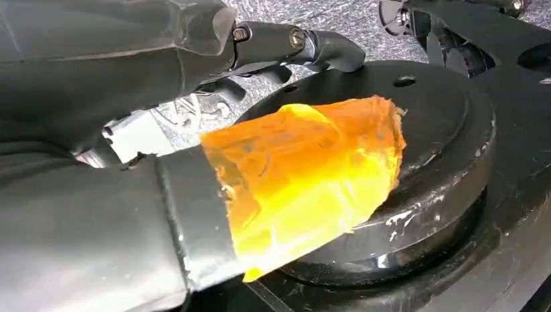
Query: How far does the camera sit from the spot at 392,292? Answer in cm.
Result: 9 cm or so.
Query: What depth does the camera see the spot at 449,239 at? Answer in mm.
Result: I'd say 88 mm.
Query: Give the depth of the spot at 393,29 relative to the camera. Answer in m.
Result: Around 0.51 m.
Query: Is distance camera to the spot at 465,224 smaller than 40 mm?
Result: nope
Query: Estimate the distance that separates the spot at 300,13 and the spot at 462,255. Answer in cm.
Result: About 59 cm.
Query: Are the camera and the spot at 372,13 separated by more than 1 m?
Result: nope
